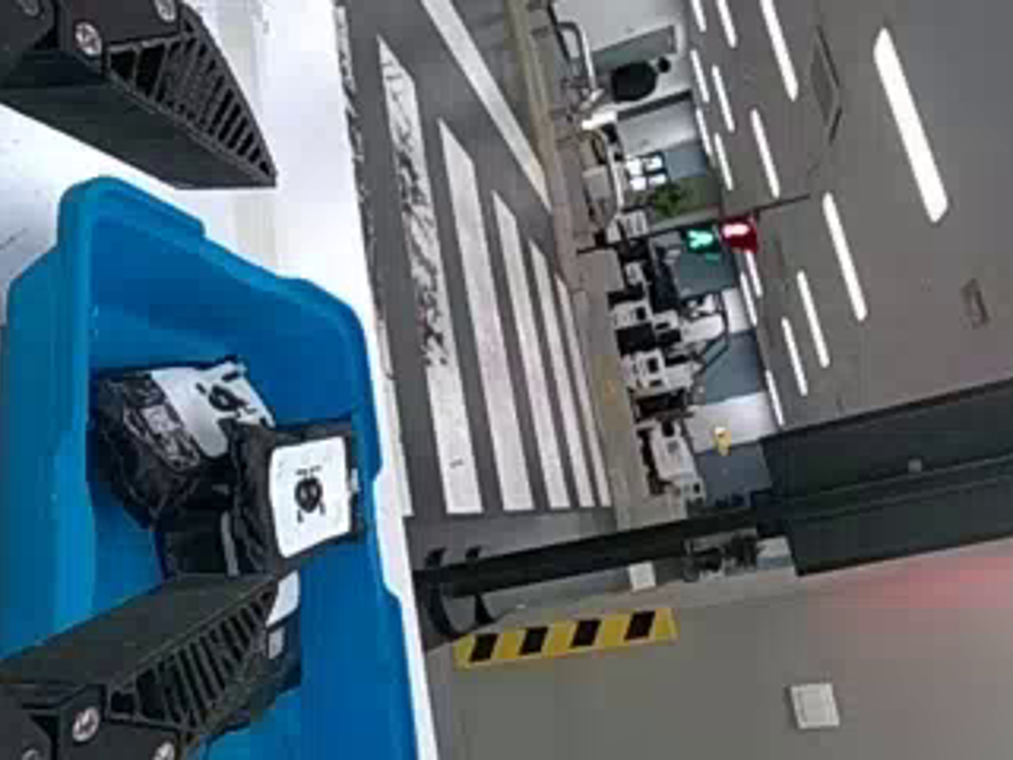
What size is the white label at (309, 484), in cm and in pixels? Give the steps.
Actual span ≈ 5.3 cm
Edges: (304, 446), (318, 543)
Span in pixels = √((318 - 304)² + (543 - 446)²) = 98 px
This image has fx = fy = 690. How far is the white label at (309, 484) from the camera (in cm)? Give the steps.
Distance from the camera = focal length × actual span / span in pixels = 690 × 5.3 / 98 = 37.3 cm
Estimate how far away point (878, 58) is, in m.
4.327
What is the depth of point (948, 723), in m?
2.008
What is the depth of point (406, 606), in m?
0.624
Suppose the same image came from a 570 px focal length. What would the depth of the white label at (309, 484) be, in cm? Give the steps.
Distance from the camera = focal length × actual span / span in pixels = 570 × 5.3 / 98 = 30.8 cm
